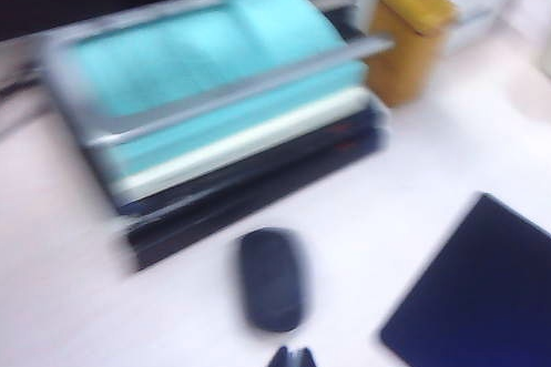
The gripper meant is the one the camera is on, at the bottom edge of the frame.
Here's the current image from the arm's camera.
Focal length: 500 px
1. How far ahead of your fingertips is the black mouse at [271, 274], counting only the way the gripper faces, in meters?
Still 0.258 m.
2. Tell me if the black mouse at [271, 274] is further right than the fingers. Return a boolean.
false
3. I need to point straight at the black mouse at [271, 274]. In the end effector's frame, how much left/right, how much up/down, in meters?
Move 0.054 m to the left and 0.216 m down.
